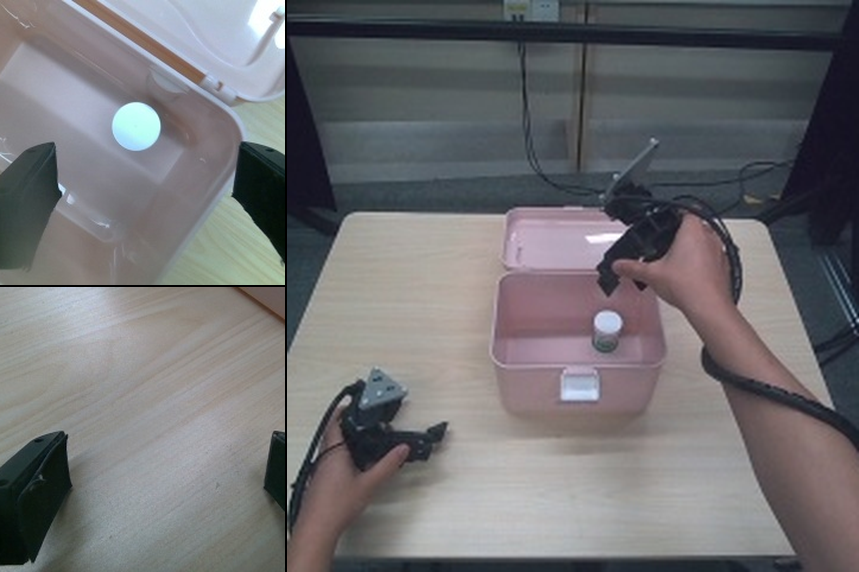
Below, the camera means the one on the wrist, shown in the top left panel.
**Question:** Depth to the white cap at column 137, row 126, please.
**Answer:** 0.210 m

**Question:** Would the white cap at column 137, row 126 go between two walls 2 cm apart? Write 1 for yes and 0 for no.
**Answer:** 0

